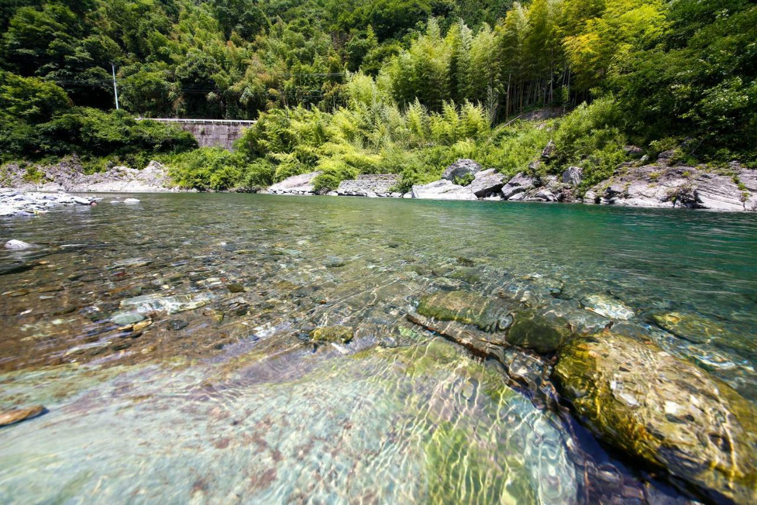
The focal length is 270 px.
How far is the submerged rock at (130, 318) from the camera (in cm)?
207.6
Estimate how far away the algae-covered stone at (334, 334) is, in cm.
200.0
